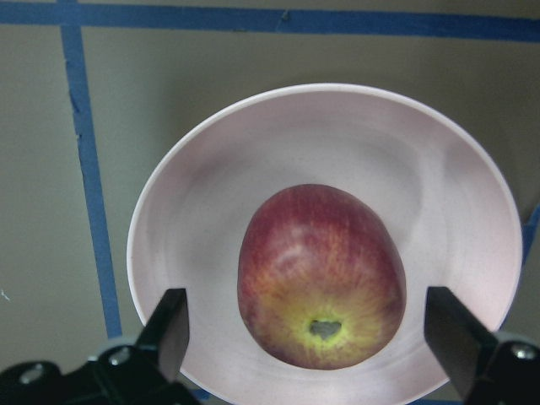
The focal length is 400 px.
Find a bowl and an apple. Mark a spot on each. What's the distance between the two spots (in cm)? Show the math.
Bowl: at (369, 143), depth ≈ 18.8 cm
Apple: at (321, 274), depth ≈ 14.3 cm
Offset in the image plane ≈ 6.1 cm
Depth offset = 18.8 - 14.3 = 4.5 cm
Total distance = sqrt(offset in the image plane^2 + depth offset^2) = sqrt(6.1^2 + 4.5^2) = 7.6 cm
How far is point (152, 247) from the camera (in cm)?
20.3
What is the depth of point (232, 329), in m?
0.23
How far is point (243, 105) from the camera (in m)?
0.17
